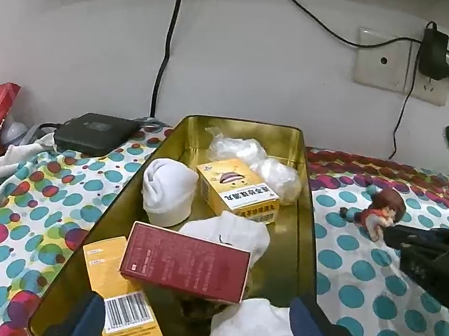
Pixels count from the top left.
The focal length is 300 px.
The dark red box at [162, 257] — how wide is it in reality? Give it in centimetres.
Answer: around 2.7 centimetres
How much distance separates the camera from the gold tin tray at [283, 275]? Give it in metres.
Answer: around 0.242 metres
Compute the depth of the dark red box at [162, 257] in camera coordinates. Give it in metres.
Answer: around 0.140 metres
